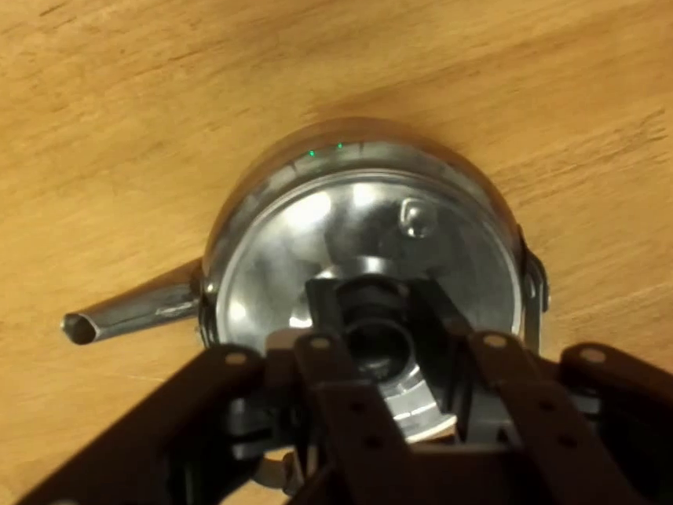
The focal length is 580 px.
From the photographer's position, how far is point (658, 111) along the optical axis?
0.793ft

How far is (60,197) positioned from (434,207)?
0.547 feet

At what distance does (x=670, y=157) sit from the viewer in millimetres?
248

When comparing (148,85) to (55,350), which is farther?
(55,350)

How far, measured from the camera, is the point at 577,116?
0.24m

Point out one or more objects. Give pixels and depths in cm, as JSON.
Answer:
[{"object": "spout", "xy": [151, 308], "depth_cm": 18.8}]

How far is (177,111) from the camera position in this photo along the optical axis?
0.23m

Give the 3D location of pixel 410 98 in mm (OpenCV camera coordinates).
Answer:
(29, -62, 235)

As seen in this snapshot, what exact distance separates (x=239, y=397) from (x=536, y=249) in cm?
18.4

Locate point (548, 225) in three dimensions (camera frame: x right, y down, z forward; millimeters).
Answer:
(89, -12, 255)

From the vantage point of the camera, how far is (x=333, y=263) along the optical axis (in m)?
0.17

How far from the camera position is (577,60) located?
0.767ft

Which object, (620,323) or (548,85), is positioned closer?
(548,85)

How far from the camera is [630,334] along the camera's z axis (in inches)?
10.79

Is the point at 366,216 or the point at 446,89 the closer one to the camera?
the point at 366,216

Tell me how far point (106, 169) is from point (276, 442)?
0.543 feet

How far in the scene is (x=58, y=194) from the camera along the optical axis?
24.2 cm

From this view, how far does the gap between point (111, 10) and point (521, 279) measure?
18.1 centimetres
